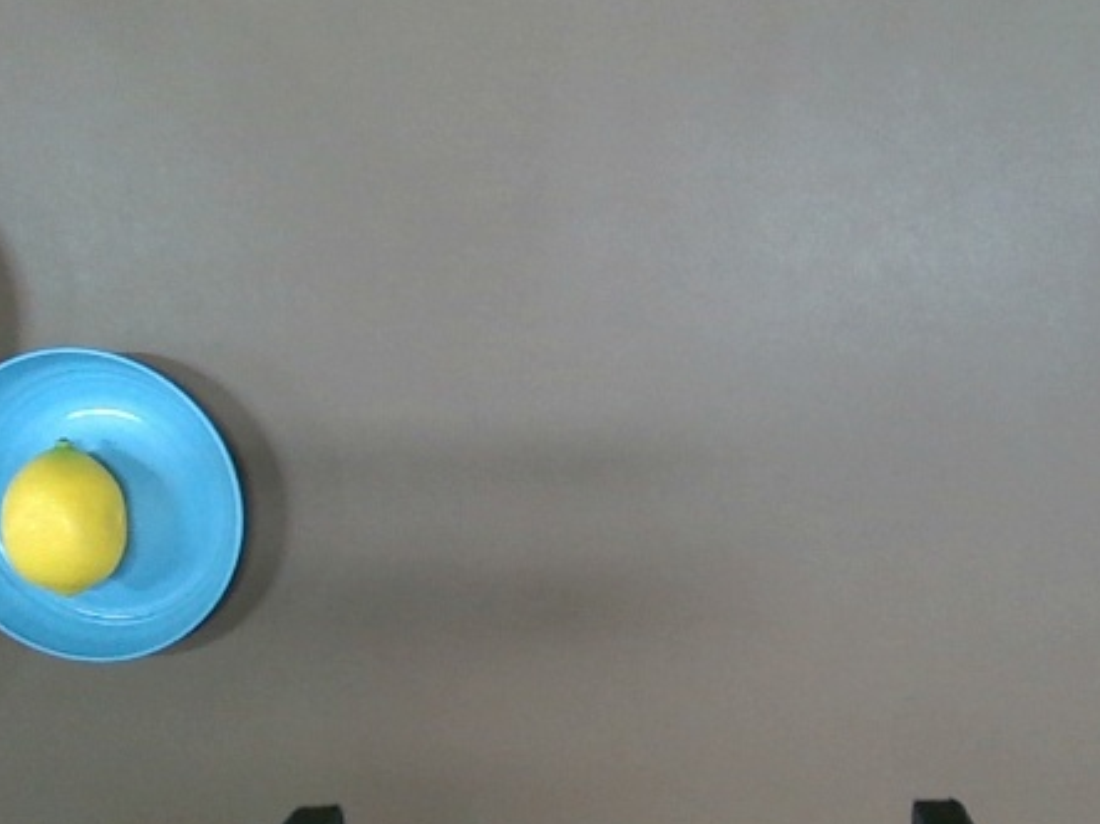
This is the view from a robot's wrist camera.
Question: Tell me the width of the lemon in the real world. Use a full sentence.
Answer: To fit around the lemon, the fingers should spread 7.6 cm.

